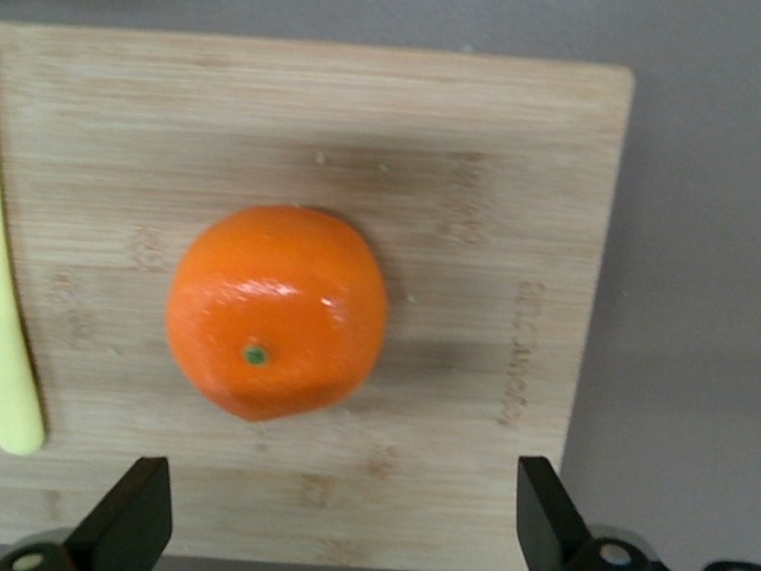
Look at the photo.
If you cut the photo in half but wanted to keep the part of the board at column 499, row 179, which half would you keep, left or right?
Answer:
right
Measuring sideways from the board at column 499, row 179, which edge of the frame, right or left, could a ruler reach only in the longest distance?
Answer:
left
